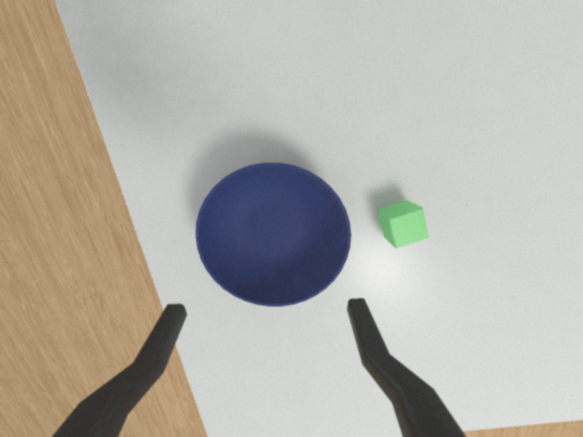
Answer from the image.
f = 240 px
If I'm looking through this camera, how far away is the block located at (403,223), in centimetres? 22.2 centimetres.
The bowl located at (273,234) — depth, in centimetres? 25.5 centimetres.
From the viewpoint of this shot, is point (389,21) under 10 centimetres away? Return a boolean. False
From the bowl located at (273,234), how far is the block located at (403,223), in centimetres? 12.9 centimetres.
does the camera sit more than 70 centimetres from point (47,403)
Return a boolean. True
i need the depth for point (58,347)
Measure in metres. 1.157 metres.
